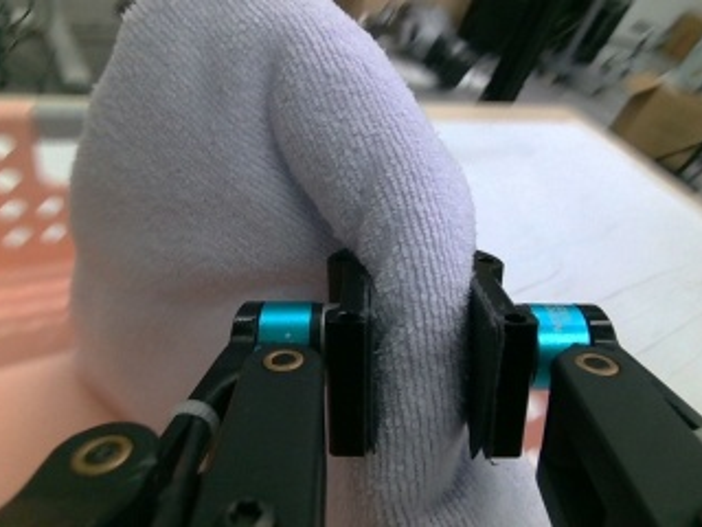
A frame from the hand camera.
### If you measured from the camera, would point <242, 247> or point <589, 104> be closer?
Point <242, 247>

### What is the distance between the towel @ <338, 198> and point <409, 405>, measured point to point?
4.1 centimetres

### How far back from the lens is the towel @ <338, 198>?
9.4 centimetres

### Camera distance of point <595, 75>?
371.2 centimetres

